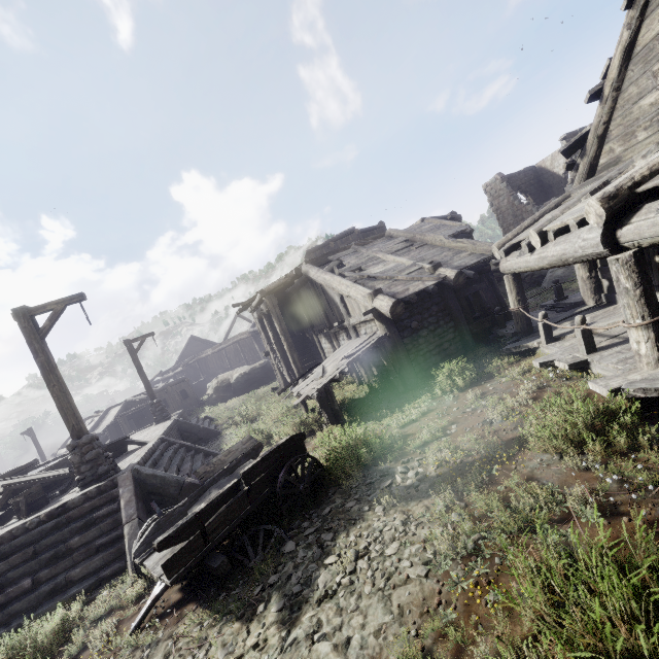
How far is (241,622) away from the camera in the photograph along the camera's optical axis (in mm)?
4059

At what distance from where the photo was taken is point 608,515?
132 inches

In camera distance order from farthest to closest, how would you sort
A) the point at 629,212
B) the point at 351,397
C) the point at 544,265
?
the point at 351,397 > the point at 544,265 > the point at 629,212

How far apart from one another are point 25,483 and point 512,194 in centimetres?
3155

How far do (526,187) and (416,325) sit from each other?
25.7m

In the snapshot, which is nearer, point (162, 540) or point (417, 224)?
point (162, 540)

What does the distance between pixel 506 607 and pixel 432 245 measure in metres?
12.6

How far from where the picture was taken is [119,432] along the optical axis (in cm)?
2930

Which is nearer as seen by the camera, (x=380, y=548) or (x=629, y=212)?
(x=380, y=548)

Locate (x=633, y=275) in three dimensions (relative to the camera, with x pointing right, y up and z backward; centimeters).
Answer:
(437, 78, -473)

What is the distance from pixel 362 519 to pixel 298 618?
1561 mm

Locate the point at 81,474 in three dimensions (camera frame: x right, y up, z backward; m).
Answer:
(-6.02, -3.52, -8.01)

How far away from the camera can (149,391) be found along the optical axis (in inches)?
695

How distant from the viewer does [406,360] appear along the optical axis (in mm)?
10180

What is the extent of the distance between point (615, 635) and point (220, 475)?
6387 millimetres

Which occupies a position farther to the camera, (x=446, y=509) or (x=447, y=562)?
(x=446, y=509)

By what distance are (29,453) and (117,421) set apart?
61.9 m

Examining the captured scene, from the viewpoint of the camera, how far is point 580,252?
5582mm

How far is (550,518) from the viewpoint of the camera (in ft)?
11.9

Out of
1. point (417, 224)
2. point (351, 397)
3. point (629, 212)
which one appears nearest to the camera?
point (629, 212)

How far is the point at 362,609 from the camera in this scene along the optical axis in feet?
11.6

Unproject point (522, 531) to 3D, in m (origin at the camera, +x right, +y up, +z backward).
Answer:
(2.03, -2.12, -3.46)

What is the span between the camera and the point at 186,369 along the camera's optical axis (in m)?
42.0
